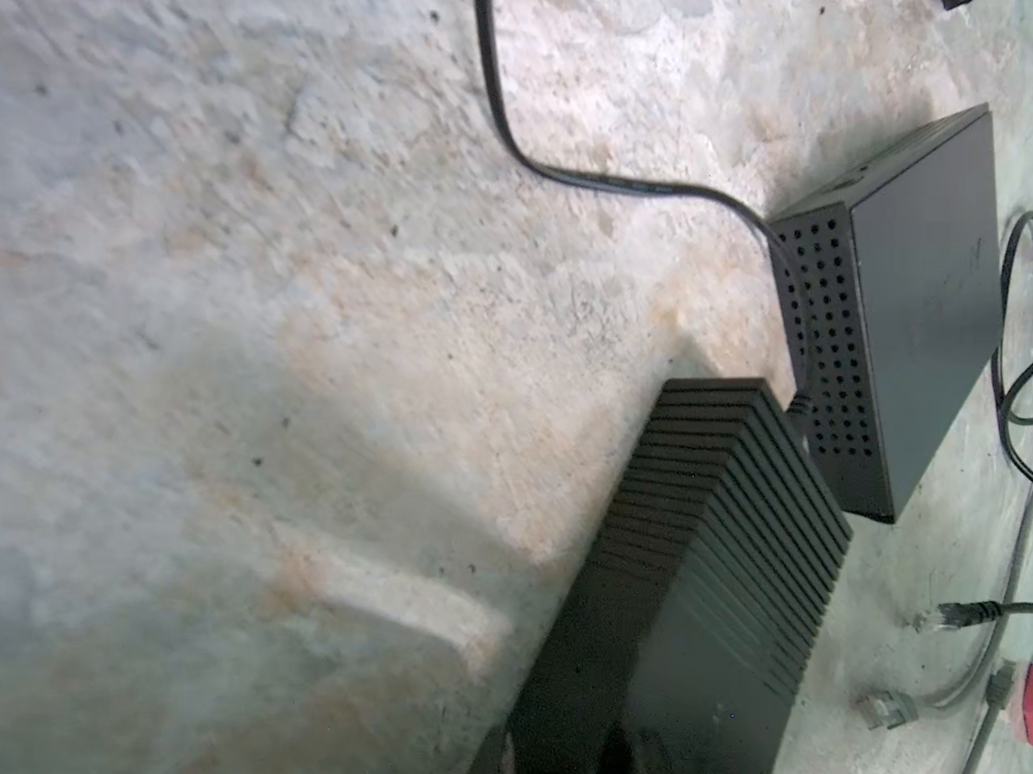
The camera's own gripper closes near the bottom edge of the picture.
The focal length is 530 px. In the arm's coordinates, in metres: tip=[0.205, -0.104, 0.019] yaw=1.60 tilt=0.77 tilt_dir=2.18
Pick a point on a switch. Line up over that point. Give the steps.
Switch: at (718, 539)
Going straight down, the gripper lands at: (560, 755)
Error right in the image ≈ 0.026 m
Error up in the image ≈ 0.036 m
Image right, in the arm's axes = (cos(yaw), sin(yaw)) = (cos(1.60), sin(1.60)) = (-0.029, 1.000)
Image up, in the arm's axes = (-sin(yaw), cos(yaw)) = (-1.000, -0.029)
Move = error right * image right + error up * image up = 0.026 * (-0.029, 1.000) + 0.036 * (-1.000, -0.029) = (-0.037, 0.025) m
Goal = tip + move = (0.205, -0.104) + (-0.037, 0.025) = (0.168, -0.079) m
Length of the move = sqrt((-0.037)^2 + 0.025^2) = 0.045 m
Lined up already (within 0.02 m)? 0.045 >= 0.02, so no
